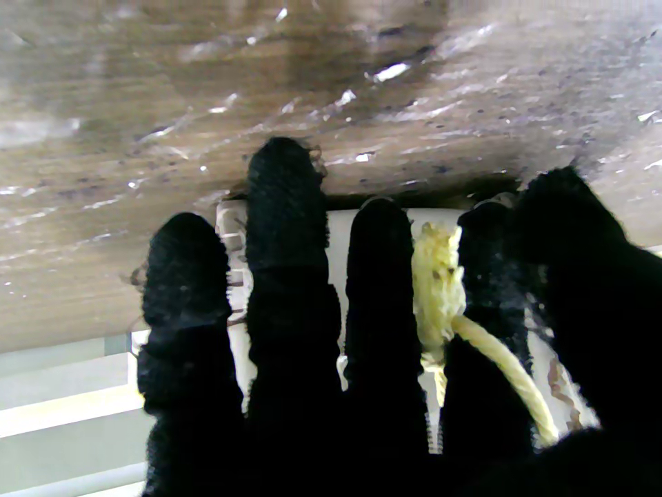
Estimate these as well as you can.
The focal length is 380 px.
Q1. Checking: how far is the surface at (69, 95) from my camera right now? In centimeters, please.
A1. Roughly 11.0 centimetres from the viewpoint.

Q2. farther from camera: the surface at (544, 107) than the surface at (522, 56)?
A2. Yes

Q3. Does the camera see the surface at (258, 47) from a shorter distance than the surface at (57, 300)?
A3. Yes

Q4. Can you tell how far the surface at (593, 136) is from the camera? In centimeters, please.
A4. Roughly 19.1 centimetres from the viewpoint.

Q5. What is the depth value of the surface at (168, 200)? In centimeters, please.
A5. Depth: 18.3 centimetres.

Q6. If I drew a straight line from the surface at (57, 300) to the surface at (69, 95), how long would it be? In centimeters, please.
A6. 25.6 centimetres

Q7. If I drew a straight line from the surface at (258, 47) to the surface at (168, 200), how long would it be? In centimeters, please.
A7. About 10.2 centimetres apart.

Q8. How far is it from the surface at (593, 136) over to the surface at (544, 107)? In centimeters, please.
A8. That's roughly 5.8 centimetres.

